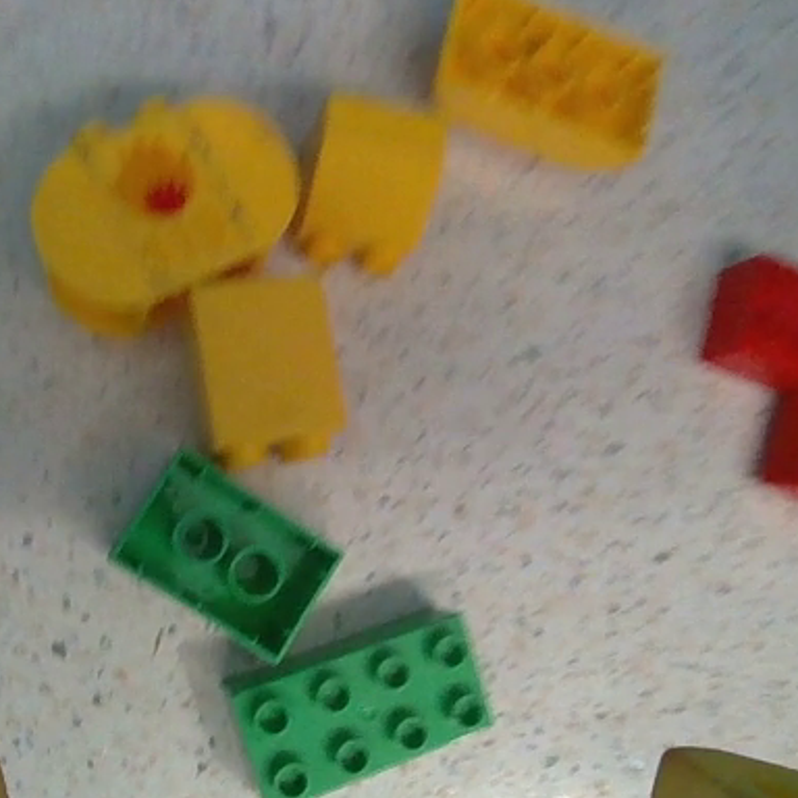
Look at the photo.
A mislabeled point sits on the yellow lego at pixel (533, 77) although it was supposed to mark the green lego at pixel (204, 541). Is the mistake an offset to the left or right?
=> right
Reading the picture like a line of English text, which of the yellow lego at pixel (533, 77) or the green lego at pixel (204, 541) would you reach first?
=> the green lego
